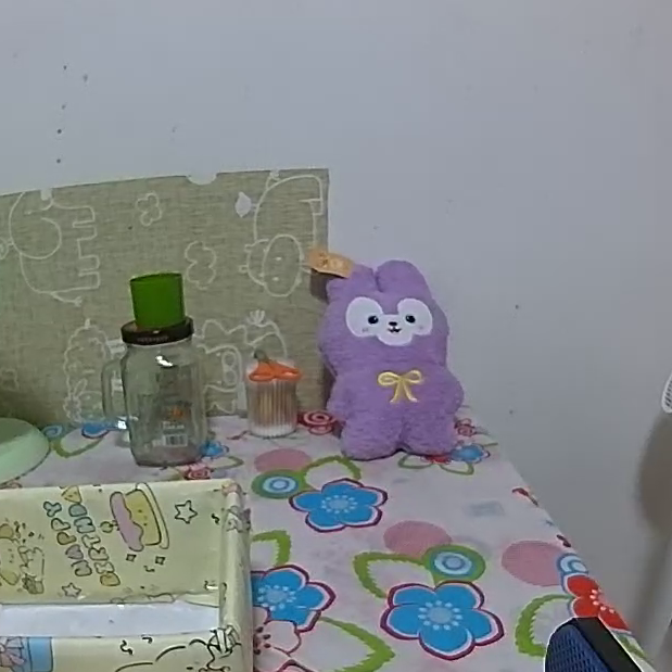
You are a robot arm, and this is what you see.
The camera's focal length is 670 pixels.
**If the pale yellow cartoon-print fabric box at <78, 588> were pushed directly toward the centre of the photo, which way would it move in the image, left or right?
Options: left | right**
right

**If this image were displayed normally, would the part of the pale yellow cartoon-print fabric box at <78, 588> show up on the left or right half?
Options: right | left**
left

